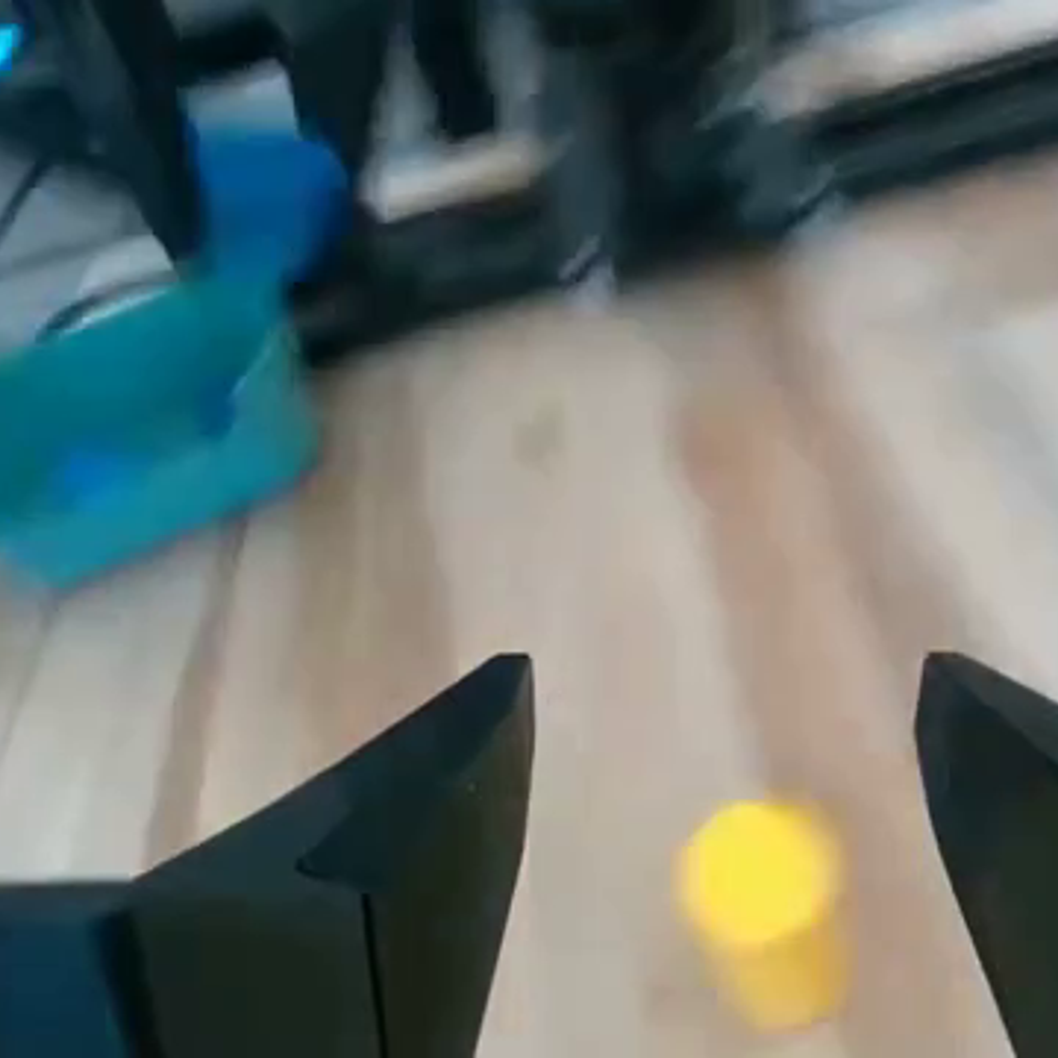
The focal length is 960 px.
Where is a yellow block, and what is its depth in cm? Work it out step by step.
Location: (756, 877)
Endpoints: (690, 920), (834, 912)
Size in pixels = sqrt((834 - 690)^2 + (920 - 912)^2) = 144 px
Actual size: about 2.9 cm
Distance from the camera = focal length * actual size / size in pixels = 960 * 2.9 / 144 = 19.3 cm
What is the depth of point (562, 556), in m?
0.351
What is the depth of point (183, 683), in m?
0.350
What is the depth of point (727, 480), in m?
0.357
